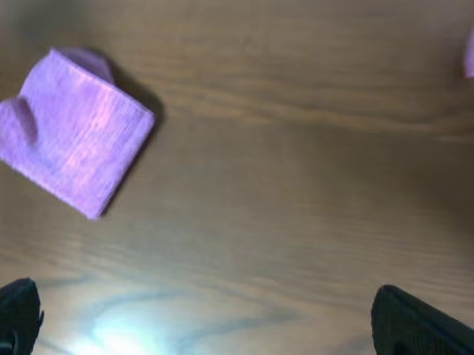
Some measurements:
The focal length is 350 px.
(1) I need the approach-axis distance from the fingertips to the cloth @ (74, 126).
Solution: Counting only the direction the gripper points, the cloth @ (74, 126) is ahead of the jaw tips by 27.3 centimetres.
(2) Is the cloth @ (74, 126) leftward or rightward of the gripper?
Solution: Measured against the claw, the cloth @ (74, 126) lies left.
